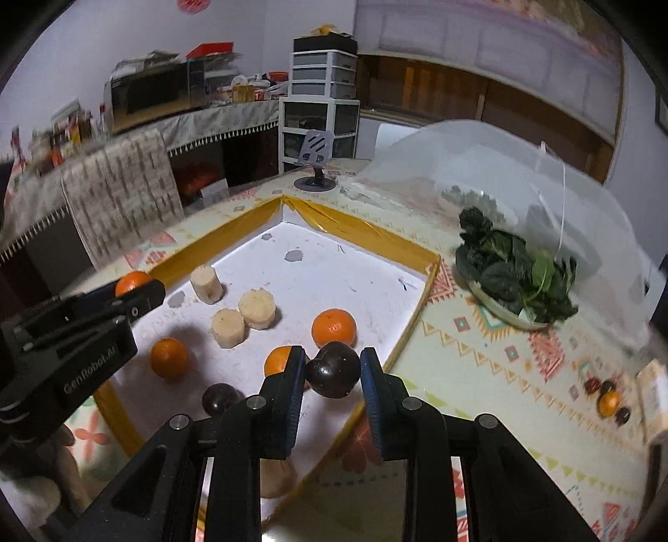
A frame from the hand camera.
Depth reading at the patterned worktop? 22.2 centimeters.
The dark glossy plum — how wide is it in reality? I'd say 2.8 centimeters.
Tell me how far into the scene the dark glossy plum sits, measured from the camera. Somewhere near 11.4 centimeters.
